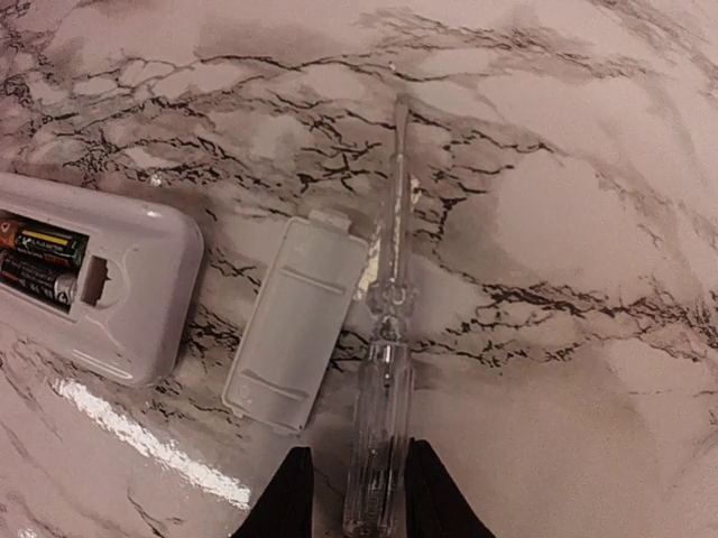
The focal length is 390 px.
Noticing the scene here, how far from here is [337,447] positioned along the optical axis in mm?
97

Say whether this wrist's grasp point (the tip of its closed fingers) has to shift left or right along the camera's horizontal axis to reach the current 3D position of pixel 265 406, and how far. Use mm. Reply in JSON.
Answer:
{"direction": "left", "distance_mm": 25}

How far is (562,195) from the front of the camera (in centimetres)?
10.8

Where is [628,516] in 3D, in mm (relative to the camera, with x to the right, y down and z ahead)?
(97, 87, 90)

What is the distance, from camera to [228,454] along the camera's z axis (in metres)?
0.096

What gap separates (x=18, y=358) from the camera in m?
0.100

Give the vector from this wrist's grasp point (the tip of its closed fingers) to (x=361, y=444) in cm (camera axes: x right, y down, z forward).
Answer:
(0.1, -0.4, 0.2)

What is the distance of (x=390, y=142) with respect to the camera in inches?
4.35

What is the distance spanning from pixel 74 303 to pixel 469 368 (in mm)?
107

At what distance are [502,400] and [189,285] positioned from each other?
0.297 ft

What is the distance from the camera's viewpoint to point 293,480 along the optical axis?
0.076 metres

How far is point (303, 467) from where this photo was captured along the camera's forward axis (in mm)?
83

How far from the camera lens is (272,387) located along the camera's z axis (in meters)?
0.097

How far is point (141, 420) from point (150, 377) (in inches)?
0.99

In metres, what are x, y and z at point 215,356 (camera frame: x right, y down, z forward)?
(-0.037, 0.025, 0.101)

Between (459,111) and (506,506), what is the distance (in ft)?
0.399

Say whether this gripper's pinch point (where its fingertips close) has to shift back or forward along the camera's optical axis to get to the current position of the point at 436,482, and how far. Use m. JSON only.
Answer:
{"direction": "back", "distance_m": 0.020}

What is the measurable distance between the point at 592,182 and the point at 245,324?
0.117m

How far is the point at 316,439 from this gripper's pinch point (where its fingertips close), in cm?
1.2

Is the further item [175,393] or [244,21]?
[244,21]

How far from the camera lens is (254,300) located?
0.339 ft

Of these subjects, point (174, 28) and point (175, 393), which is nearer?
point (175, 393)

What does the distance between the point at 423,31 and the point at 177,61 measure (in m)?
0.089

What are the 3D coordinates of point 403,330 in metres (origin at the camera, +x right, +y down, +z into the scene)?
(0.014, 0.017, 0.101)
